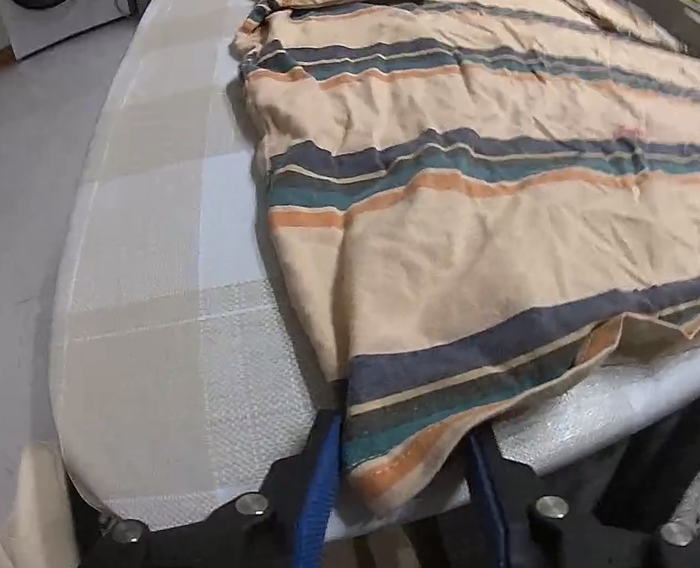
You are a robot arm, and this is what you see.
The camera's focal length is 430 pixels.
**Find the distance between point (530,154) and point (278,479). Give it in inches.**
Estimated: 8.2in.

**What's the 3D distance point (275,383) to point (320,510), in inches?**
About 2.5in apart.

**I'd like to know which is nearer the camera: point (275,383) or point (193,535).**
Point (193,535) is in front.

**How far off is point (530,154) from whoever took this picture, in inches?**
8.4in.

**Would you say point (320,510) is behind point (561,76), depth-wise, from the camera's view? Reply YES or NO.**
NO

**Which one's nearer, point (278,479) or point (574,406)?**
Going with point (278,479).

